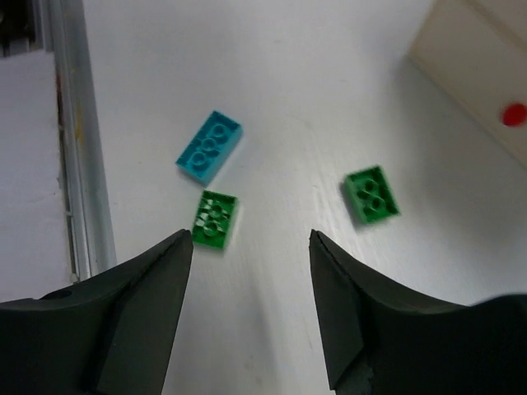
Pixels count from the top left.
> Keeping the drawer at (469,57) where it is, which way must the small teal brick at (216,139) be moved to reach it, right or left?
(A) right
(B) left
(A)
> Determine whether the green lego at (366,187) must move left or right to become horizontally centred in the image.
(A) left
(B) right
(A)
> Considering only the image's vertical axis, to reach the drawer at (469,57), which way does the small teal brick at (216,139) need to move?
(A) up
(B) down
(A)
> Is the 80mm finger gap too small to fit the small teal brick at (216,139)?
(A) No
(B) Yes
(A)
